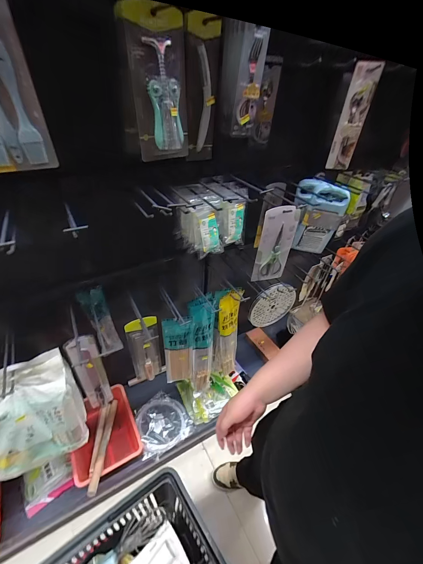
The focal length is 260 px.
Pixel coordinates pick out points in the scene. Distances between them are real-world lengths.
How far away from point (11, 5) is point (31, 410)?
2.615 ft

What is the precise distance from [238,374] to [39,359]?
3.326 ft

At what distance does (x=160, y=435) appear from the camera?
3.942ft

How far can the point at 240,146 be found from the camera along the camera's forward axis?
0.798m

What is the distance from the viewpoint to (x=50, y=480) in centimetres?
102.3

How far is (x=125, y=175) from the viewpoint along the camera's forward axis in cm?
76.0

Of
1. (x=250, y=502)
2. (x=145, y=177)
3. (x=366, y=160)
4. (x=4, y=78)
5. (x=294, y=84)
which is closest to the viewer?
(x=4, y=78)

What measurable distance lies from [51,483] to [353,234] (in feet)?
5.744

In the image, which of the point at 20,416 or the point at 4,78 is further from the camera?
the point at 20,416

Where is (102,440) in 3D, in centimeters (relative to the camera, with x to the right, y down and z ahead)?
(-46.6, 67.9, 110.3)

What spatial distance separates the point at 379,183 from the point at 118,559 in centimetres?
153.2

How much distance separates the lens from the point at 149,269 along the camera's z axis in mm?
1175

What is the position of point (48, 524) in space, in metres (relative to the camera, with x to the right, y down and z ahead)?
(-0.623, 0.924, 0.983)

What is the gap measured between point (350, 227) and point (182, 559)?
1.353 m

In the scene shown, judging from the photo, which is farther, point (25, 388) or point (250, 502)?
point (250, 502)

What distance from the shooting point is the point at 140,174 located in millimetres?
756

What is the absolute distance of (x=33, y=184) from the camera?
0.683 m

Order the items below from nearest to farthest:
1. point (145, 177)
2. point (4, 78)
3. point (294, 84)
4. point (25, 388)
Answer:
point (4, 78)
point (25, 388)
point (145, 177)
point (294, 84)

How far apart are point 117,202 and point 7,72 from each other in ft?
1.365

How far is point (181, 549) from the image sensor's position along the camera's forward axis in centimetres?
53.4

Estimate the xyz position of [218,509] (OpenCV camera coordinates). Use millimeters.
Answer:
(29, 997, 1131)

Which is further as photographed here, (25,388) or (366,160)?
(366,160)

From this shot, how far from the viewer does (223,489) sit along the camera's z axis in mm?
1191
